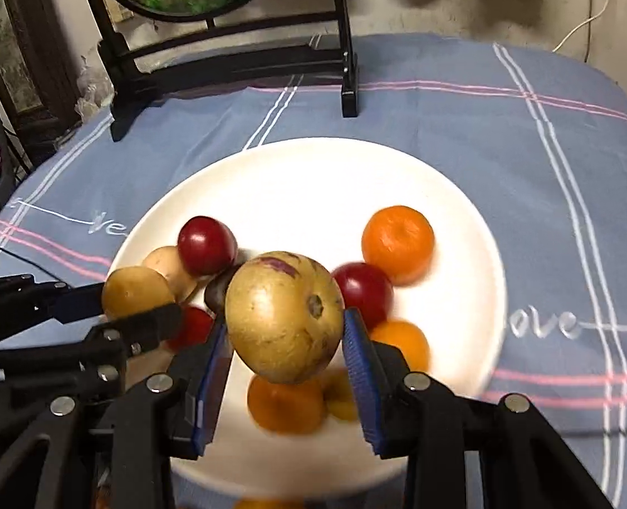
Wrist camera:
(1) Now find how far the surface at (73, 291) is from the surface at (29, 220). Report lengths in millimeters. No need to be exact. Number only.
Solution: 296
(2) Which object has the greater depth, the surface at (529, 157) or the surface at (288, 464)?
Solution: surface at (529, 157)
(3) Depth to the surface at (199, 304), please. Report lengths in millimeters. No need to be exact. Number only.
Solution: 221
